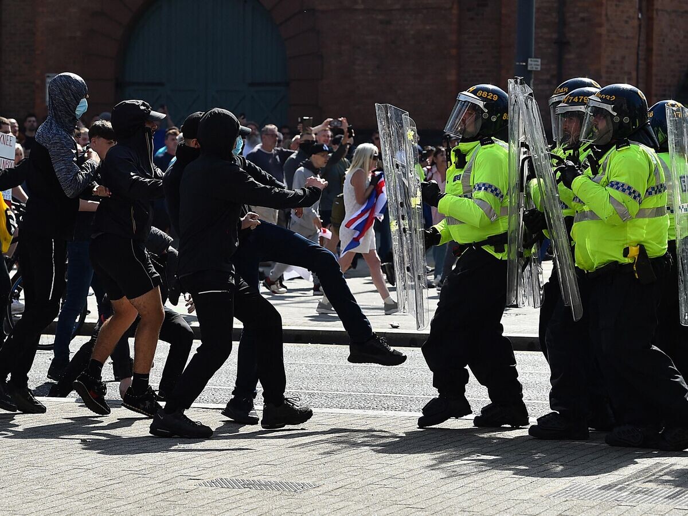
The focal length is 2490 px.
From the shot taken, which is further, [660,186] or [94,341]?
[94,341]

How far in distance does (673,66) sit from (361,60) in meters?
6.12

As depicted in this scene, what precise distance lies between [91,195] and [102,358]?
1024 mm

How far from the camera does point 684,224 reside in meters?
12.8

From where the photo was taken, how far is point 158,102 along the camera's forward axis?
5137 centimetres

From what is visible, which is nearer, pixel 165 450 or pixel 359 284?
pixel 165 450

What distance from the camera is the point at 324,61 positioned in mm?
48406

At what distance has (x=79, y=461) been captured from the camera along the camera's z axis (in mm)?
11922

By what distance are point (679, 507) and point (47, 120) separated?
20.9 ft

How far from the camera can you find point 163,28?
167 ft

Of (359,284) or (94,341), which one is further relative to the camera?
(359,284)

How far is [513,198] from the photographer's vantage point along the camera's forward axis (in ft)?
44.2

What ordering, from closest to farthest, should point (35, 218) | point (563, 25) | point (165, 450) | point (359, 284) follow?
point (165, 450) → point (35, 218) → point (359, 284) → point (563, 25)

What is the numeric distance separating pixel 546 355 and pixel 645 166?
1.81 m

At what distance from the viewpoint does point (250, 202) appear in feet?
43.4

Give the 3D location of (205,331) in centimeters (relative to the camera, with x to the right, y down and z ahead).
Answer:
(-74, 39, 1336)

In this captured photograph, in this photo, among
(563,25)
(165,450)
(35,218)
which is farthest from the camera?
(563,25)

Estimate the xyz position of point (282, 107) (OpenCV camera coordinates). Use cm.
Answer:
(-124, -304, 5025)

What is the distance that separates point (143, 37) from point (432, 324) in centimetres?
3785

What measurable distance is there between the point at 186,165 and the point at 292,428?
1.65 metres

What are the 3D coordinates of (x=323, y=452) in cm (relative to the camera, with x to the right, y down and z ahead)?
(-10, 97, 1244)

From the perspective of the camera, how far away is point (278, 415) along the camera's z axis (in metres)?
14.1

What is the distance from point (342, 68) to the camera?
4822 cm
